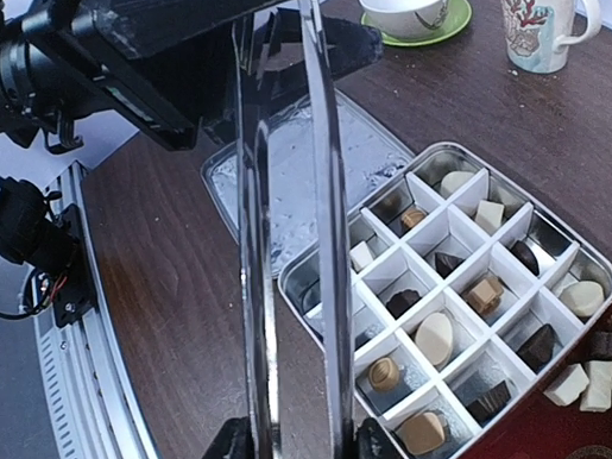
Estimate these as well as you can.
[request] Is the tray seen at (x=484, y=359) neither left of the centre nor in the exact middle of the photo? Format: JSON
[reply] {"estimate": "yes"}
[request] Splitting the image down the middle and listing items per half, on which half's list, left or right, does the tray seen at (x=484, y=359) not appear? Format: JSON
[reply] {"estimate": "left"}
